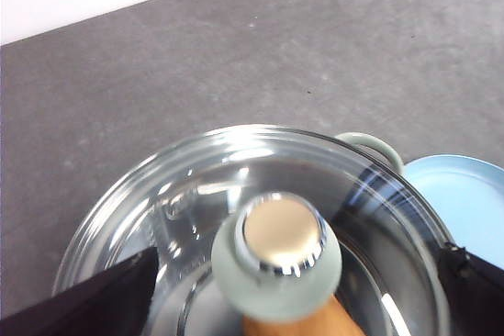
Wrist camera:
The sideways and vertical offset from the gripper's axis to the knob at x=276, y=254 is 1.2 cm to the left and 3.7 cm down.
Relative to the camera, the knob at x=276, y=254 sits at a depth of 20.4 cm.
